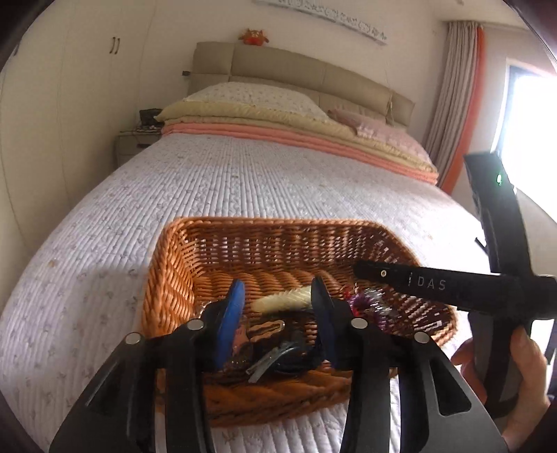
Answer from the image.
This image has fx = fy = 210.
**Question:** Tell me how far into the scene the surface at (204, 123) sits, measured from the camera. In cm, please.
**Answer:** 83.2 cm

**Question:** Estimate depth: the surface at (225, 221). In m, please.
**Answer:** 0.217 m

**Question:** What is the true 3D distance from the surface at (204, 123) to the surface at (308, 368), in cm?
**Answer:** 97.3 cm

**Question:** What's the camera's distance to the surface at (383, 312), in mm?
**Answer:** 190 mm

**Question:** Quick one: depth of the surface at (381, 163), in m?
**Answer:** 1.075 m

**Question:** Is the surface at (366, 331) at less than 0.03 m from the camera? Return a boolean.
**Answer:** False

